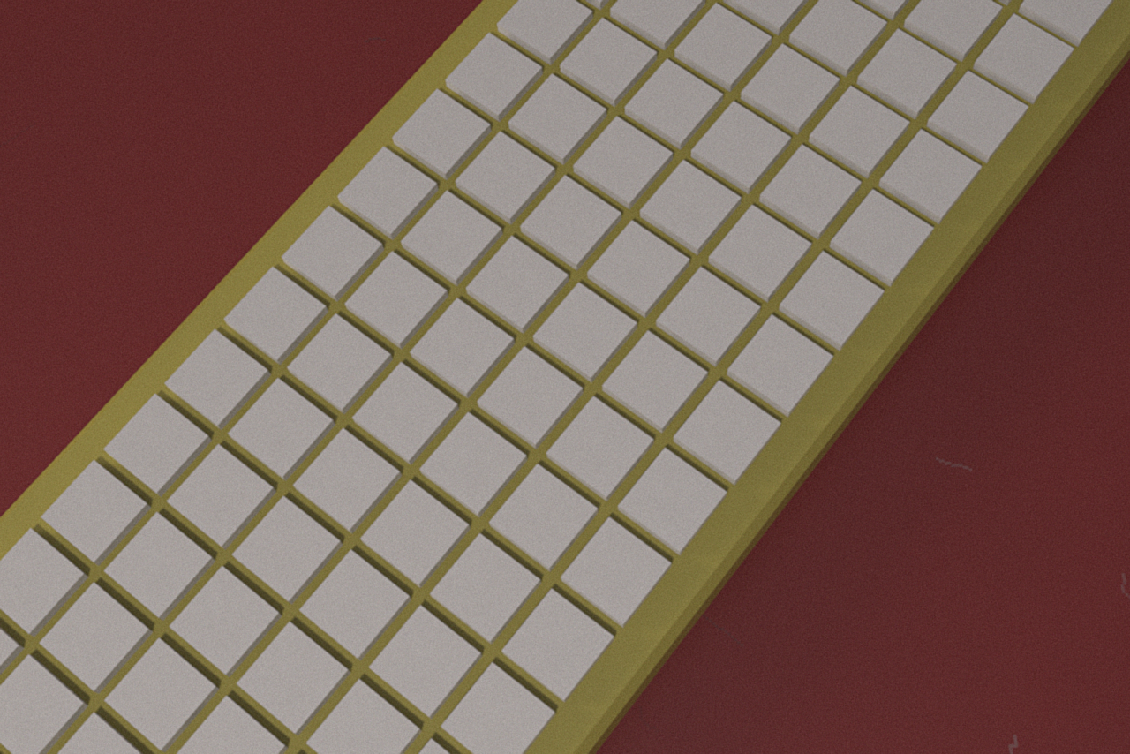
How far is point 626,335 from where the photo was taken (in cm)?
33.4

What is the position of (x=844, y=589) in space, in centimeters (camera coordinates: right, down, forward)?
(5.9, 4.5, 32.8)

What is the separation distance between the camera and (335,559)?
32.3cm

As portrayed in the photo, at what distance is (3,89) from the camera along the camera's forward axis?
0.39m

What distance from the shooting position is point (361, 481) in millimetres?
326

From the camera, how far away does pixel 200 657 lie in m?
0.32

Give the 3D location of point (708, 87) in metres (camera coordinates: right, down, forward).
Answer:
(0.033, -0.066, 0.355)

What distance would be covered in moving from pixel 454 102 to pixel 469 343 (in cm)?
6.1

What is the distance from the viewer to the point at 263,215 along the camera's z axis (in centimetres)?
37.0

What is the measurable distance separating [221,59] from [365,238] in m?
0.07

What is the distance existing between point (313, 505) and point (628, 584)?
6.9 centimetres

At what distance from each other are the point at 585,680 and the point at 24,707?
0.371 ft

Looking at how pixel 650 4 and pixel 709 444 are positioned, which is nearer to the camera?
pixel 709 444

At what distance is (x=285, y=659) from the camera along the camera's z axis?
0.31 metres

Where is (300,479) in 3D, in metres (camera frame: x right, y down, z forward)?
(-0.056, 0.022, 0.326)

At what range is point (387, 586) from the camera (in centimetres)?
31.7

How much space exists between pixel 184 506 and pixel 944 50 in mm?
199

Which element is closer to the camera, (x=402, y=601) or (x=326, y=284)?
(x=402, y=601)

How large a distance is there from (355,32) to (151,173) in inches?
2.42

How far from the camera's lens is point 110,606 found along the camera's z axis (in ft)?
1.05
